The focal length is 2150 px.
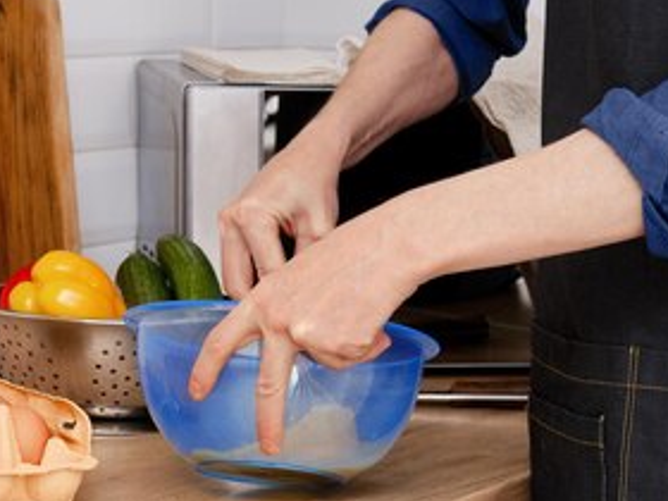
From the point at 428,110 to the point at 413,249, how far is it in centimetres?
45

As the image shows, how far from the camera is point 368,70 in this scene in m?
1.63

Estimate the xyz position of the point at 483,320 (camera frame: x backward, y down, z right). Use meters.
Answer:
(-1.95, 0.06, 0.14)

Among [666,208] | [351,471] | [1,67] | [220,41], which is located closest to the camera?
[666,208]

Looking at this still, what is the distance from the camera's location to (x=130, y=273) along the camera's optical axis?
173cm

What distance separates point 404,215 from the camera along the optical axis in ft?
4.04

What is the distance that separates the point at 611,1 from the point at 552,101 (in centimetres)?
11

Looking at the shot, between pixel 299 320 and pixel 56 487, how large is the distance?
23 cm

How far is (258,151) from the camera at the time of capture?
6.19 ft

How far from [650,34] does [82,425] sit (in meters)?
0.45

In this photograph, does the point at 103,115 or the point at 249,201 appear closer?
the point at 249,201

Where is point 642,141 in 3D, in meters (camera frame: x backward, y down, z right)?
(-1.19, -0.06, 0.17)

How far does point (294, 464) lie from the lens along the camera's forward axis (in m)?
1.41

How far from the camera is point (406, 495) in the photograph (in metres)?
1.45

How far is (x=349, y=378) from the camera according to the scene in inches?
54.8

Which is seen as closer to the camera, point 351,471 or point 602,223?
point 602,223

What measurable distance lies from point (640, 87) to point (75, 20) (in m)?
0.81

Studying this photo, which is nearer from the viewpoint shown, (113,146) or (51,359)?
(51,359)

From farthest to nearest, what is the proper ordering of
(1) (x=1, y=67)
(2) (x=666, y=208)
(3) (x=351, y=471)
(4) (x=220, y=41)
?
1. (4) (x=220, y=41)
2. (1) (x=1, y=67)
3. (3) (x=351, y=471)
4. (2) (x=666, y=208)

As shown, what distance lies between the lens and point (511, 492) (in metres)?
1.49

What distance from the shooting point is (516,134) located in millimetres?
1874

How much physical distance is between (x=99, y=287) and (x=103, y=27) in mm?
474

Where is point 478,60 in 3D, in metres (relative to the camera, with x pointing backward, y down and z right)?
(-1.66, -0.15, 0.11)
